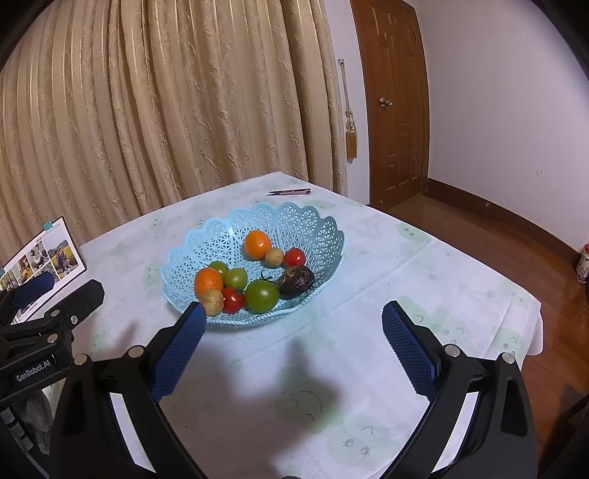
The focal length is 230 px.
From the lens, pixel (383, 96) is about 133 cm away.
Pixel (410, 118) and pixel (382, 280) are 199 cm apart.
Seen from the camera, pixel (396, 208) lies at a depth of 191 cm.
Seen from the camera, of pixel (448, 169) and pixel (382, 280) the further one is pixel (448, 169).
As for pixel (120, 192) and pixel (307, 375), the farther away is pixel (120, 192).
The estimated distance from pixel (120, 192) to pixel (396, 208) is 205 cm.
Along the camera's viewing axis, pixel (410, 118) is 159 cm out.
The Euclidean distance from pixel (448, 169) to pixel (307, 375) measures 245 cm.
